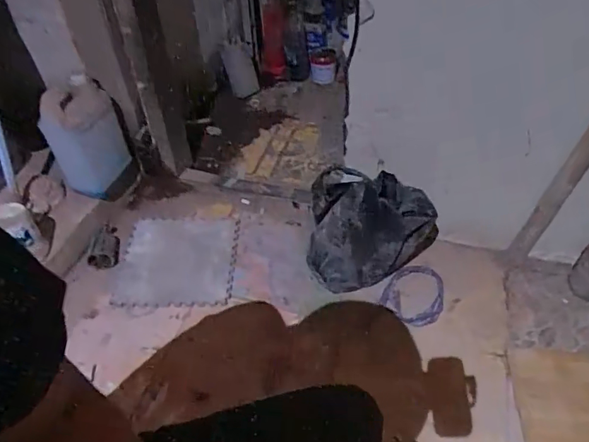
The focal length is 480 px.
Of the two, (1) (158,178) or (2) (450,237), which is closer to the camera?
(2) (450,237)

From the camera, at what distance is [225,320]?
1.228 meters

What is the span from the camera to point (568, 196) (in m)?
1.136

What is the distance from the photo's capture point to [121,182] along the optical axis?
1.412m

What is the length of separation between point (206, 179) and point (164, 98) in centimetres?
32.1

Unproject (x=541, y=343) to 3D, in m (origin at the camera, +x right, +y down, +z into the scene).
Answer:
(0.607, 0.301, 1.141)

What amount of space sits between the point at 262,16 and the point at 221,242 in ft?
3.688

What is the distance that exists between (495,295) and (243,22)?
4.808 feet

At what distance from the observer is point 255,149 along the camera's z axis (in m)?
1.596

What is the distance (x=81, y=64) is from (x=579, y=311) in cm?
139.3

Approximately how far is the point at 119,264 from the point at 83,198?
0.204 metres

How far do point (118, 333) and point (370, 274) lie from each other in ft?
2.083

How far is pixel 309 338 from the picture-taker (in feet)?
3.920

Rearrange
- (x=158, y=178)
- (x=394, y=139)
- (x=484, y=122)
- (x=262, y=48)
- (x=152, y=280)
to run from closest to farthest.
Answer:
(x=484, y=122) < (x=394, y=139) < (x=152, y=280) < (x=158, y=178) < (x=262, y=48)

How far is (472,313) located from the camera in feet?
3.906

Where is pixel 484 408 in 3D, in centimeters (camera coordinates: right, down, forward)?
(41.6, 41.0, 102.7)

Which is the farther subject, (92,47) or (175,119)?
(175,119)

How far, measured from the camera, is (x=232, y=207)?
1.477m

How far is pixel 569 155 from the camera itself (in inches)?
40.74

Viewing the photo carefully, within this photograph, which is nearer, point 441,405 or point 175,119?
point 441,405

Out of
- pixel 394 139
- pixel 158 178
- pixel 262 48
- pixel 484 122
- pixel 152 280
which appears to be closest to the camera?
pixel 484 122

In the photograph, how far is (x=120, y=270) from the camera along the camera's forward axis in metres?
1.349

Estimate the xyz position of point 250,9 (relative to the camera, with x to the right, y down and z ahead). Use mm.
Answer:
(-183, -886, 2044)
